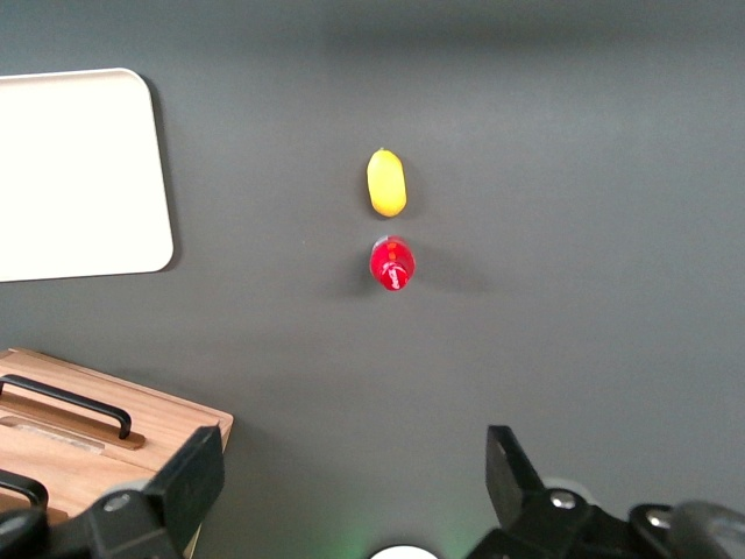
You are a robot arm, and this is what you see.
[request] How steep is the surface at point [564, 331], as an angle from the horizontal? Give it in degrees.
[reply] 0
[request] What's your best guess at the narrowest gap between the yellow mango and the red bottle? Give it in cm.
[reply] 2.9
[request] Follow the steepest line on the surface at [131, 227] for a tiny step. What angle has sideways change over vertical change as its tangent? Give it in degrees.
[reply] 89
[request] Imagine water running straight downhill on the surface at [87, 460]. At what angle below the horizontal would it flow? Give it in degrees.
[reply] 85
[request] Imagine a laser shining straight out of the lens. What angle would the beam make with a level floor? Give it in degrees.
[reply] 80
